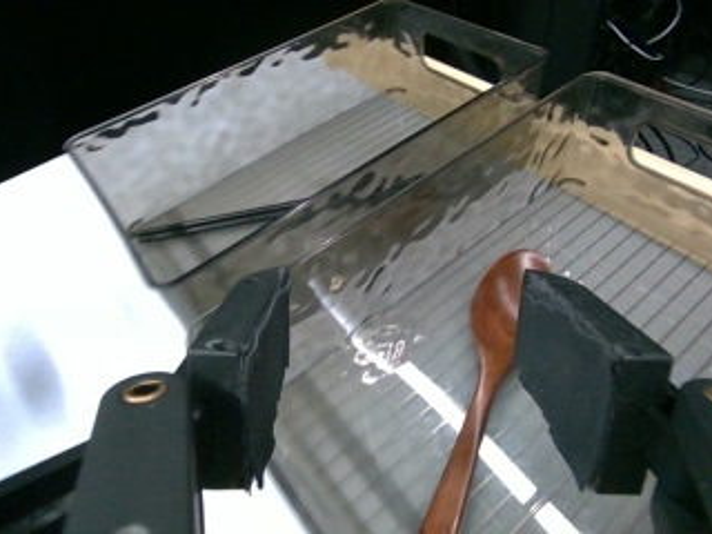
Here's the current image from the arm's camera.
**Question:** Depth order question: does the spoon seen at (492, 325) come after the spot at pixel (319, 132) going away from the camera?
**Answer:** No.

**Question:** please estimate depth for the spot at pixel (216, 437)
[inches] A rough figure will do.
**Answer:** 3 in.

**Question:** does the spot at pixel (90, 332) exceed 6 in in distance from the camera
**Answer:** Yes.

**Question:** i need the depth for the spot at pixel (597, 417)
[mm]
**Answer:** 73 mm.

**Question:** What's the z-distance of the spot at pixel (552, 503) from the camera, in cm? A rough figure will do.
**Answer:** 20 cm.

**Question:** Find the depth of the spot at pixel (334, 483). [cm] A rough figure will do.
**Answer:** 22 cm.

